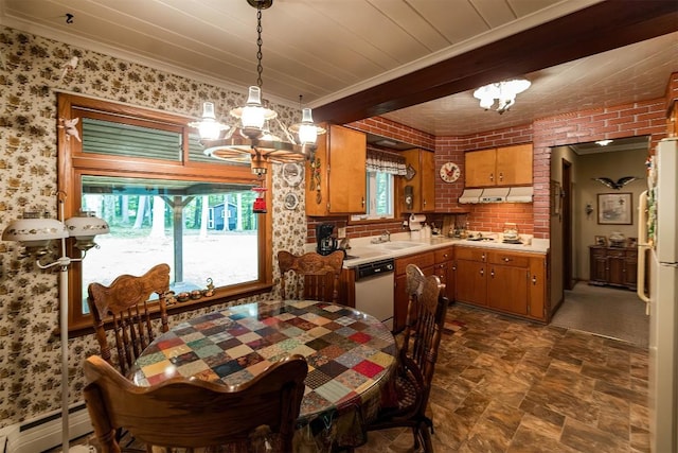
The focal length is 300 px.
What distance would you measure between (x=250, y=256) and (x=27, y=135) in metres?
1.67

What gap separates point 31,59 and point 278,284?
224cm

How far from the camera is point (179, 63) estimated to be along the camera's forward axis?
7.00 ft

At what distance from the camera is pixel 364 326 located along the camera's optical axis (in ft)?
5.43

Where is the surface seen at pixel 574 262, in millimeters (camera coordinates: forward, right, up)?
(5645, 4444, -679)

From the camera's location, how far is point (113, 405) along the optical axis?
27.4 inches

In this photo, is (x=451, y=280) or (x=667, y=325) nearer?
(x=667, y=325)

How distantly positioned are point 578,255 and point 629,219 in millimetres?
959

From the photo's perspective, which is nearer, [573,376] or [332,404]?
[332,404]

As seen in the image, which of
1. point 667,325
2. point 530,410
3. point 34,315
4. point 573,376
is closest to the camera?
point 667,325

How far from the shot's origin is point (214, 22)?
5.48 ft

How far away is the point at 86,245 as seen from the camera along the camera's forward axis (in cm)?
180

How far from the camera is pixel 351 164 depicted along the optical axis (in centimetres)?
316

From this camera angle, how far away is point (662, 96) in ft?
9.43

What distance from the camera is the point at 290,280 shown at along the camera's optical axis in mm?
2955

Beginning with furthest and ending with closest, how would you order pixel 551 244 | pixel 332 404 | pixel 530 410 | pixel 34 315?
pixel 551 244
pixel 530 410
pixel 34 315
pixel 332 404

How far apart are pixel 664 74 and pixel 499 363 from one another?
9.08ft

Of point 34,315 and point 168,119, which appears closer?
point 34,315

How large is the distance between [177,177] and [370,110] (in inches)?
64.9

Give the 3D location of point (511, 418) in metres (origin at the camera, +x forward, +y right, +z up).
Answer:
(2.03, 1.17, -1.30)

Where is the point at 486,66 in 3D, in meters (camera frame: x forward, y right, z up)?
(1.81, 0.89, 0.97)

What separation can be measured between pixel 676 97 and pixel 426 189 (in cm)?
249

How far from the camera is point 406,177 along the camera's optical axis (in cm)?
439
